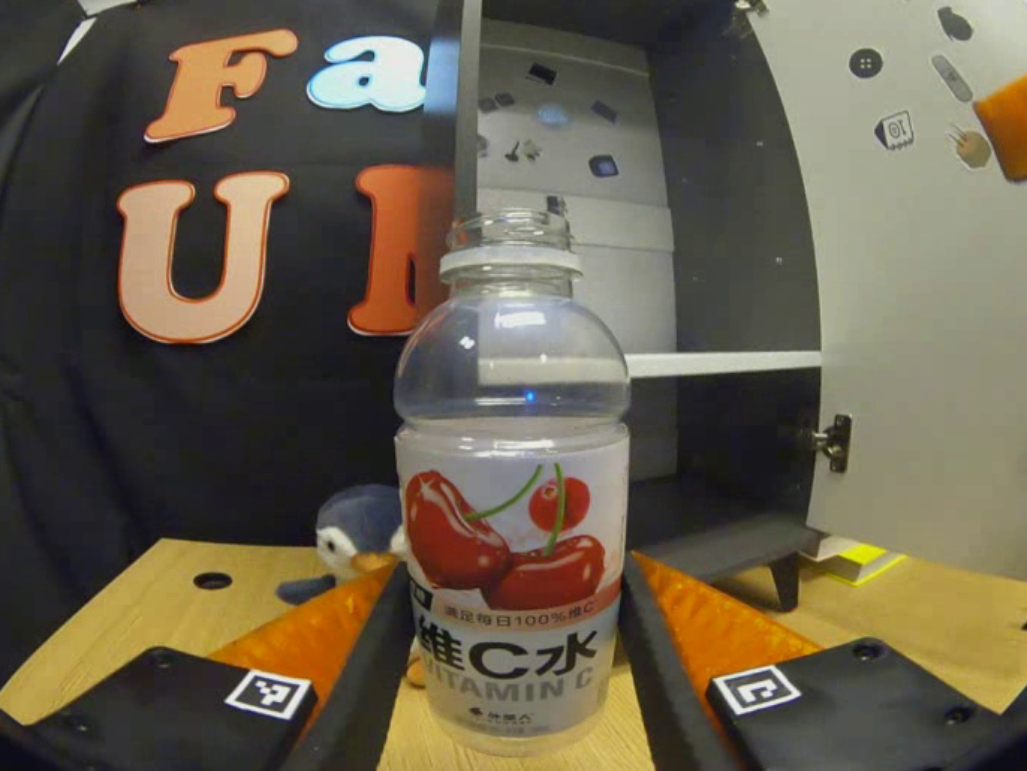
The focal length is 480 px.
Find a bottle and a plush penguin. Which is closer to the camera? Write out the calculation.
Bottle: pixel (509, 376), depth ≈ 11.0 cm
Plush penguin: pixel (357, 523), depth ≈ 32.8 cm
Depths: 11.0 < 32.8
Closer: bottle
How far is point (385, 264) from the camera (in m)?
0.69
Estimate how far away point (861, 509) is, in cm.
31.8
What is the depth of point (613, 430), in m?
0.12
